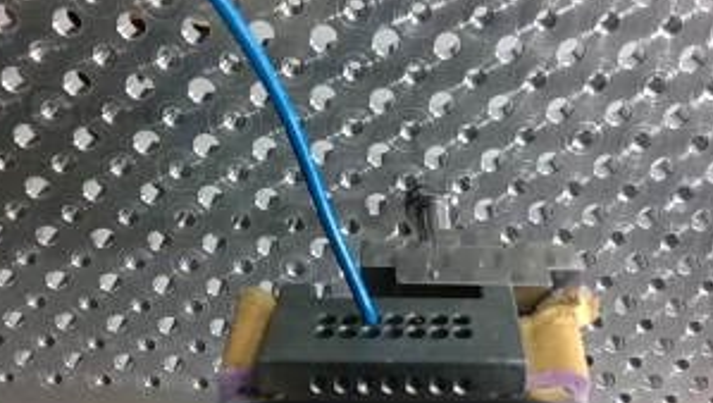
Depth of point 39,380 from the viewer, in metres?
Roughly 0.309 m from the viewpoint.
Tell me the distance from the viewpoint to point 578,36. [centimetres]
22.9 cm, roughly.
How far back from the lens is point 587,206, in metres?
That's 0.258 m.
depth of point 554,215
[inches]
I'd say 10.3 in.
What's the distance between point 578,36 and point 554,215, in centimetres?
Close to 6.7 cm.
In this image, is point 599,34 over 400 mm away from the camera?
no
